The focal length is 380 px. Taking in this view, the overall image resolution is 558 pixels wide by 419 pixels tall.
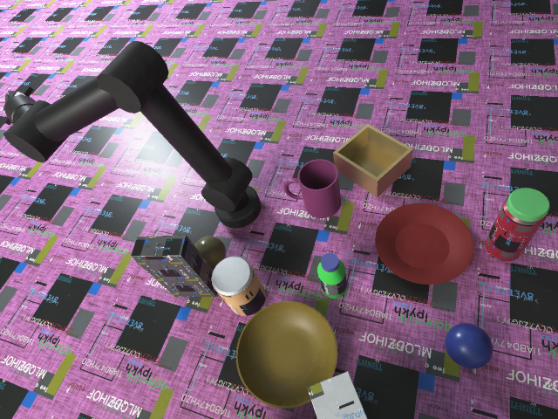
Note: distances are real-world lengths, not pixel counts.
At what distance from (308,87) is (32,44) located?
49.10 inches

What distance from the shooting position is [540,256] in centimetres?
67.6

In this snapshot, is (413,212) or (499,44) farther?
(499,44)

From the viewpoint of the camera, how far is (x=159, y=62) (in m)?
0.610

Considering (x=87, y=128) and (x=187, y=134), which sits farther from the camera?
(x=87, y=128)

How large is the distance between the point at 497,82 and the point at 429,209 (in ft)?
1.418

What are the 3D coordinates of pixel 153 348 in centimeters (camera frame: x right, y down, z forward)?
(-23.9, 26.4, 71.9)

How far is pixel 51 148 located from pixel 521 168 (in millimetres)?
920

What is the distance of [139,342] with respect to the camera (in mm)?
732

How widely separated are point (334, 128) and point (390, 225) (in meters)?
0.318

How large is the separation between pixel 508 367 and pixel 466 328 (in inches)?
3.89

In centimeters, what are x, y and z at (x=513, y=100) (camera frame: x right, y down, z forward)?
(55.0, -25.5, 89.2)

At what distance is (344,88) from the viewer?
1031 mm

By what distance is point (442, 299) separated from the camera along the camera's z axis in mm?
667

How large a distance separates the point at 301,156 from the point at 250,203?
19.0 centimetres

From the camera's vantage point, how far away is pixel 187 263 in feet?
2.081

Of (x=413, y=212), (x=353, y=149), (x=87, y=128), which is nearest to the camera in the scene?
(x=413, y=212)

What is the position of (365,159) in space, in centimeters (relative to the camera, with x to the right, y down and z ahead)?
(20.0, -11.6, 87.4)

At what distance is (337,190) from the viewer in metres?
0.766

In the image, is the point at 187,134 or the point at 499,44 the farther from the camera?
the point at 499,44

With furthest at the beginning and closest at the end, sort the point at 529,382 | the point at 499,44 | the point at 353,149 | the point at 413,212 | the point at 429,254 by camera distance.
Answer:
the point at 499,44 → the point at 353,149 → the point at 413,212 → the point at 429,254 → the point at 529,382

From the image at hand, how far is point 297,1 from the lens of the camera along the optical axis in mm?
1340

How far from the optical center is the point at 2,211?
1.019 meters
